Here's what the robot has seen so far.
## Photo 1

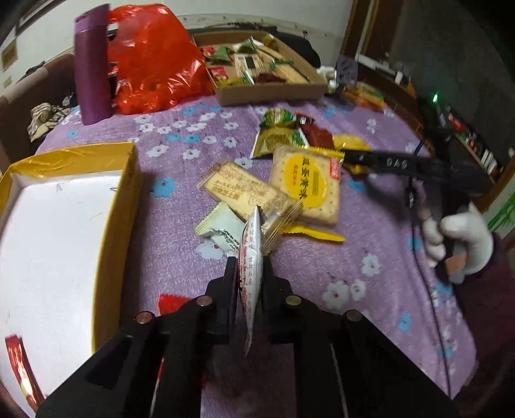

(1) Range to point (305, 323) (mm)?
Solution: about 65 millimeters
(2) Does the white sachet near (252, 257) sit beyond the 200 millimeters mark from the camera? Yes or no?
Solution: no
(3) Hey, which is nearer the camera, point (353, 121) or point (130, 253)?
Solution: point (130, 253)
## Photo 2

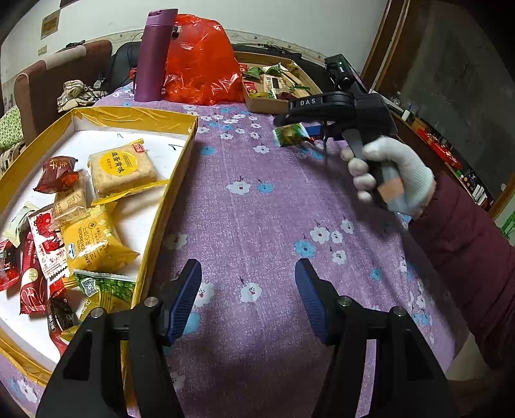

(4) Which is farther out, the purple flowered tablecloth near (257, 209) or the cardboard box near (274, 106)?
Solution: the cardboard box
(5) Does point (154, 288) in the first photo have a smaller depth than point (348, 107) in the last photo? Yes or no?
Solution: yes
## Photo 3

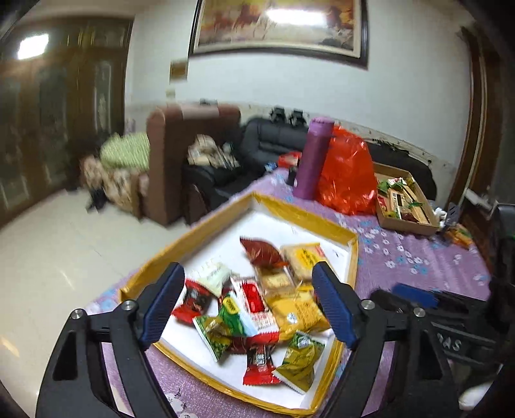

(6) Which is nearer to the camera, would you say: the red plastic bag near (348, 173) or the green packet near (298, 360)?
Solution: the green packet
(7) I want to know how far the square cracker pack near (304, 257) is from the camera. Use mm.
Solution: about 284 millimeters
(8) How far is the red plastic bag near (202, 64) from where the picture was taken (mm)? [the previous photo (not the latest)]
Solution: about 323 millimeters
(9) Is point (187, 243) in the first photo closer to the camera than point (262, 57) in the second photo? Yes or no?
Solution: yes
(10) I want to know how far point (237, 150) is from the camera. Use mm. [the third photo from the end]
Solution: about 225 millimeters
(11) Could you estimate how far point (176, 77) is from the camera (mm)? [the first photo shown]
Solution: about 265 millimeters
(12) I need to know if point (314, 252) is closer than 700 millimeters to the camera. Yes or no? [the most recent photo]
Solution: yes
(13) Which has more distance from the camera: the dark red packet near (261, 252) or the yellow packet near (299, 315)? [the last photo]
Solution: the dark red packet
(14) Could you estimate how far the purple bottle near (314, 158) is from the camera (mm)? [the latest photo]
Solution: about 465 millimeters
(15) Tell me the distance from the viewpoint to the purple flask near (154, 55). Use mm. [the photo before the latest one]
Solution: about 273 millimeters
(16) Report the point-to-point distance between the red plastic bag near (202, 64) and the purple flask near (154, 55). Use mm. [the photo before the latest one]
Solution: about 106 millimeters
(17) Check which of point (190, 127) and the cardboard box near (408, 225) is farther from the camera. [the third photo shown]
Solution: point (190, 127)
